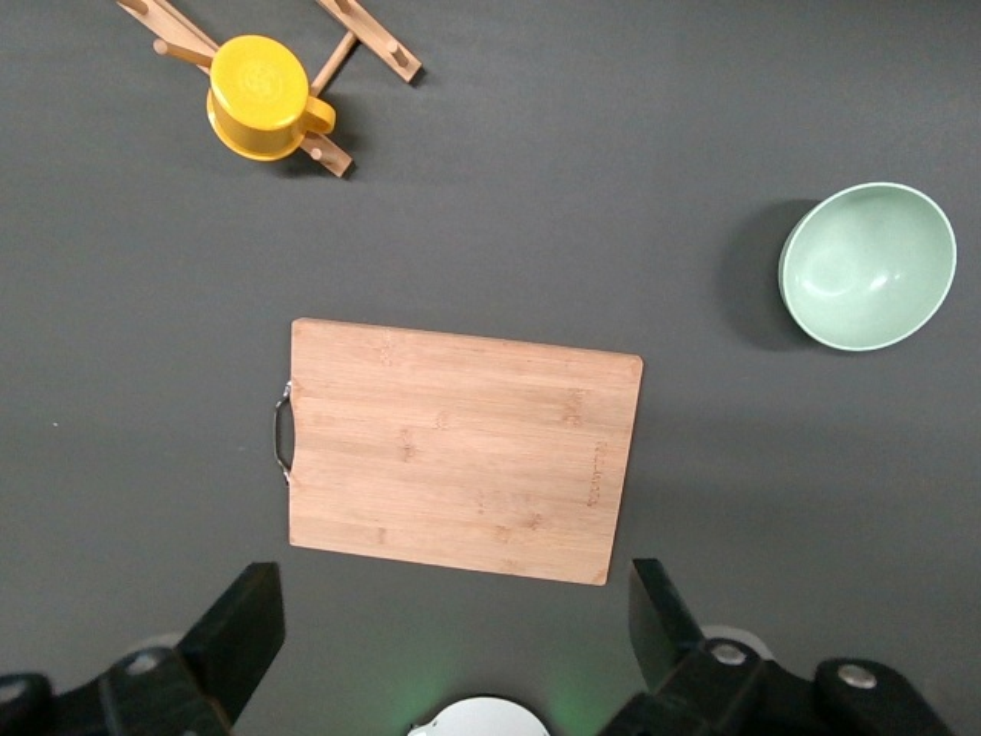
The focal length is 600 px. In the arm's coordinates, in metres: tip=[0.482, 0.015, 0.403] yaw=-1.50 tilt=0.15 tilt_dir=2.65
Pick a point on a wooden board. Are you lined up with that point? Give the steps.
Wooden board: at (454, 451)
Spot straight below the gripper: (517, 351)
Error right in the image: about -0.062 m
Error up in the image: about -0.099 m
Image right, in the arm's axes = (cos(yaw), sin(yaw)) = (cos(-1.50), sin(-1.50)) = (0.071, -0.997)
Image up, in the arm's axes = (-sin(yaw), cos(yaw)) = (0.997, 0.071)
Move = error right * image right + error up * image up = -0.062 * (0.071, -0.997) + (-0.099) * (0.997, 0.071) = (-0.103, 0.055) m
Target = tip + move = (0.482, 0.015) + (-0.103, 0.055) = (0.379, 0.070) m
Length of the move = sqrt((-0.103)^2 + 0.055^2) = 0.117 m
Lined up (within 0.02 m)? 0.117 >= 0.02, so no
